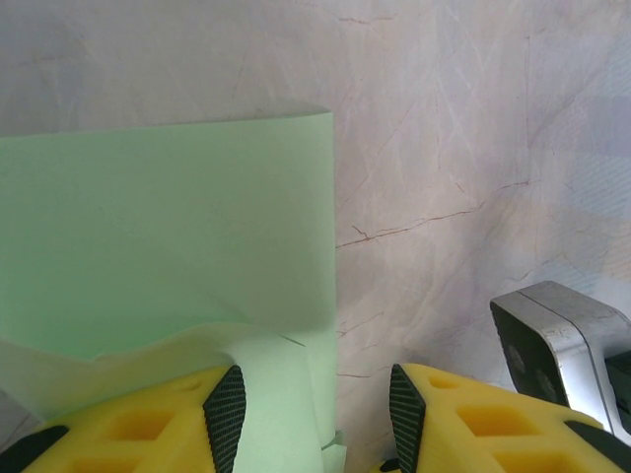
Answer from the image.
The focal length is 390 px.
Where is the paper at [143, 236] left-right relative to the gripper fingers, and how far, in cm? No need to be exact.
left by 3
